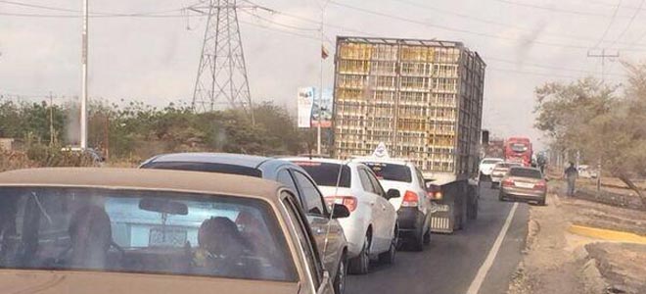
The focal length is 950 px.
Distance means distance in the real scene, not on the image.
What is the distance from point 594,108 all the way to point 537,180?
18.3m

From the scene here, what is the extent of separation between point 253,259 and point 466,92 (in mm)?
18696

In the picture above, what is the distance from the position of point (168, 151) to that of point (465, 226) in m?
21.6

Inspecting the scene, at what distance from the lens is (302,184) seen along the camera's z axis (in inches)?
366

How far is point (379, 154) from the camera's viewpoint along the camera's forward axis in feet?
69.9

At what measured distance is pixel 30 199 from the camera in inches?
193

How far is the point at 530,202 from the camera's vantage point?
38.4m

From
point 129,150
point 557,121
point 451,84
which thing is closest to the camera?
point 451,84

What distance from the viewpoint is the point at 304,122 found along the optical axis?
158 feet

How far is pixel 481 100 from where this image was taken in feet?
88.3

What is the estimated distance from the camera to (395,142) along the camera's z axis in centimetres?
2266

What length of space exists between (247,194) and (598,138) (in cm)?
4343

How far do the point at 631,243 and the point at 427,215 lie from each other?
24.0ft

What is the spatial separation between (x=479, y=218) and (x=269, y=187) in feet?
75.9

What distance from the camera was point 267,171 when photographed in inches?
339

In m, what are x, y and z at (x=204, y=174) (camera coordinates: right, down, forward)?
(-0.67, 0.16, 5.40)

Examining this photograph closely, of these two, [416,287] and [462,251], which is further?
[462,251]

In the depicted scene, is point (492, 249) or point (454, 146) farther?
point (454, 146)

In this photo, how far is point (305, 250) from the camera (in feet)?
16.7

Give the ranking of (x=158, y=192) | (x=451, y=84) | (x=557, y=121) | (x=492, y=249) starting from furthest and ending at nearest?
(x=557, y=121) > (x=451, y=84) > (x=492, y=249) > (x=158, y=192)

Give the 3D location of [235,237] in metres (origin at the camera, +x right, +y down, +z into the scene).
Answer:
(-0.45, 0.47, 4.90)

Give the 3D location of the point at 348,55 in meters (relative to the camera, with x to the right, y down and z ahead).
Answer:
(0.60, -2.11, 21.98)

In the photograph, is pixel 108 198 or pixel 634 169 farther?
pixel 634 169
